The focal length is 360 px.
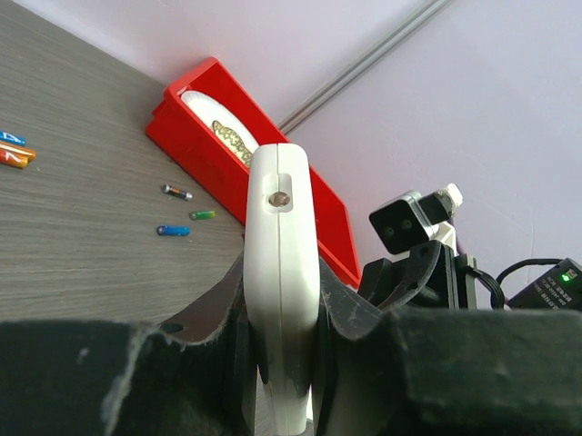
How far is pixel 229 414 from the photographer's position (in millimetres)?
70

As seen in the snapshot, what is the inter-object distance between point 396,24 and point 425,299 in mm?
784

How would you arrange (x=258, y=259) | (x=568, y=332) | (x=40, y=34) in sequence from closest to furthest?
(x=568, y=332), (x=258, y=259), (x=40, y=34)

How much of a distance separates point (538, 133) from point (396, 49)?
0.360m

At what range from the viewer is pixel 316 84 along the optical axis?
2.854 ft

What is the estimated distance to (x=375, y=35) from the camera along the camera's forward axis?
0.808 meters

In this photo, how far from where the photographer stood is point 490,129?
710mm

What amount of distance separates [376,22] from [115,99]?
58.0 centimetres

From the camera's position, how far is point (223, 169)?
1.659 feet

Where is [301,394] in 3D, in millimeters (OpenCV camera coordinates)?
(3, 50, 102)

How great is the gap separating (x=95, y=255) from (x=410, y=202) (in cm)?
27.4

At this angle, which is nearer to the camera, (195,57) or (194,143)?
(194,143)

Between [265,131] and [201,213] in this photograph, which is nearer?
[201,213]

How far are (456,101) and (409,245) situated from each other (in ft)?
1.941

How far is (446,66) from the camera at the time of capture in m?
0.764

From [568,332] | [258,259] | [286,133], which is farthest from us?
[286,133]

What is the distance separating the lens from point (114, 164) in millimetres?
406

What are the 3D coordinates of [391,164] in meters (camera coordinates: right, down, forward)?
(0.224, -0.124, 0.803)

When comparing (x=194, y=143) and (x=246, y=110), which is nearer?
(x=194, y=143)

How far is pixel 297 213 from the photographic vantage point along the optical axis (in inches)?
3.37

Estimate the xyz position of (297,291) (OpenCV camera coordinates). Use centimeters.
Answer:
(0.1, 1.5, 7.5)

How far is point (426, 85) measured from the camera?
78.0 cm

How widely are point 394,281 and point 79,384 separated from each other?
0.799 feet
